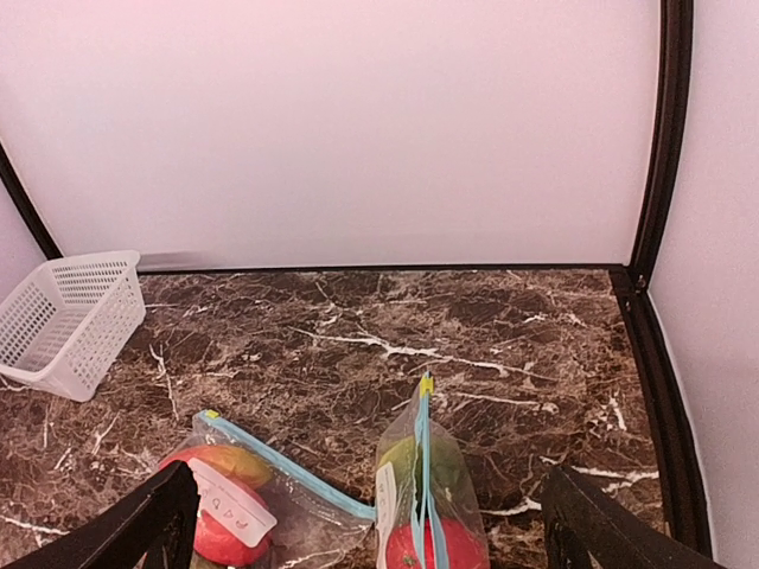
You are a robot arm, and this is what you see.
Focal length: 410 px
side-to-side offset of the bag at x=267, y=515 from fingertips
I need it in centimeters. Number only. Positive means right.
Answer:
-7.9
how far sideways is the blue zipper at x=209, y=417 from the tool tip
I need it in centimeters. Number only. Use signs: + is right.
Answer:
-17.0
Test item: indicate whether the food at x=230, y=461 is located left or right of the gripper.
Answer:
left
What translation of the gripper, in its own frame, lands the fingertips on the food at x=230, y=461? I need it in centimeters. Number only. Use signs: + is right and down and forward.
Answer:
-12.3, 19.3, 16.2
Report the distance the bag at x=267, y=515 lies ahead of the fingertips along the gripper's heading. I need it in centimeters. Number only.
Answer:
10.8
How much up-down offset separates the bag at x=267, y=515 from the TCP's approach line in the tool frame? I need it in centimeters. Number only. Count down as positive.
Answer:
19.1
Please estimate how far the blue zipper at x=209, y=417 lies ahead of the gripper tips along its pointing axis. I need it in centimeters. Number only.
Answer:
23.2
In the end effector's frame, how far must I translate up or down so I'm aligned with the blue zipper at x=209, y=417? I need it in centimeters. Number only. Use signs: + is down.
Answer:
20.9
